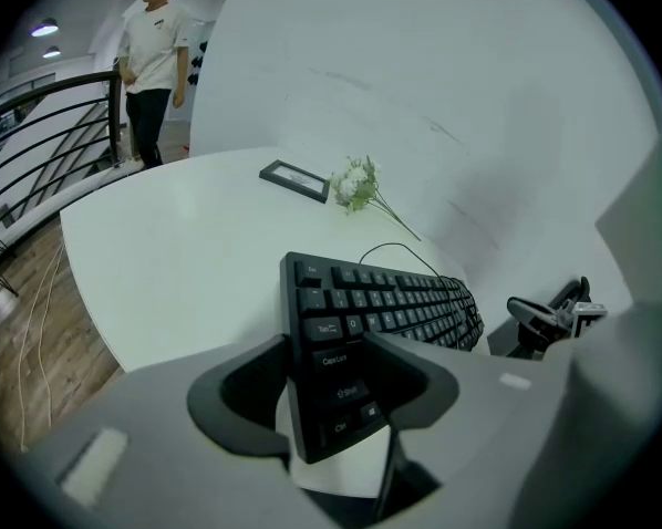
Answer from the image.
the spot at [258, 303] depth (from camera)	6.3 in
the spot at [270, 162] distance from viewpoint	15.0 in
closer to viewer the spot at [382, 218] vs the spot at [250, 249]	the spot at [250, 249]
